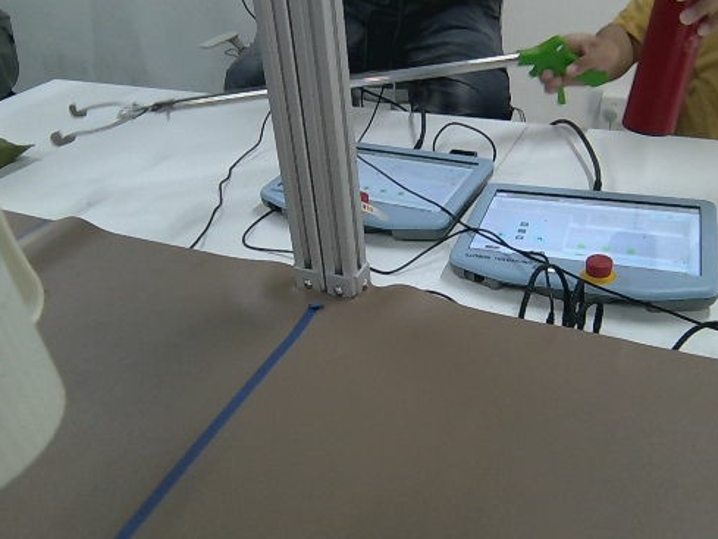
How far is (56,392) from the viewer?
0.287 m

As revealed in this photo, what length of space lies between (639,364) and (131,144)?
3.373 ft

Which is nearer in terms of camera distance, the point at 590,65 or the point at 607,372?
the point at 607,372

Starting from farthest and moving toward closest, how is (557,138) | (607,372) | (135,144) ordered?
(135,144)
(557,138)
(607,372)

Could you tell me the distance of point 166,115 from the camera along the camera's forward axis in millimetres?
1387

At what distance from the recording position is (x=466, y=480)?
0.448 metres

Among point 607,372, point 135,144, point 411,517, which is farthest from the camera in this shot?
point 135,144

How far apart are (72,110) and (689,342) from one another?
1278mm

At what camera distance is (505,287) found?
79.3cm

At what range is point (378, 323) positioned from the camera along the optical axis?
0.597 m

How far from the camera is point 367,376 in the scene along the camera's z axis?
1.778 feet

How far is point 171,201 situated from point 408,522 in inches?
29.74

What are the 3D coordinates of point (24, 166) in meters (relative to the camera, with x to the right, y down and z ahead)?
(-0.595, -0.183, 1.223)

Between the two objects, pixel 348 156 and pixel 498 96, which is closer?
pixel 348 156

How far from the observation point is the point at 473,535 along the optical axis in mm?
414

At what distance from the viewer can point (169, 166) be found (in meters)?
1.171

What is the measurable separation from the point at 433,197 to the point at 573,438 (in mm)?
519

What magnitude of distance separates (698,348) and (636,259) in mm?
146

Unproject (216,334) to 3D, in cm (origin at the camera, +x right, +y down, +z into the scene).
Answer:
(-12.6, 5.7, 60.5)

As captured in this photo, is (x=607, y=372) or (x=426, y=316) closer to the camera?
(x=607, y=372)

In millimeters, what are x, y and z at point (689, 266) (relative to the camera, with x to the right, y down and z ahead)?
(368, -3, 748)

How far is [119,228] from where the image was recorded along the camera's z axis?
99.7cm

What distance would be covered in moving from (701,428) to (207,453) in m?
0.349
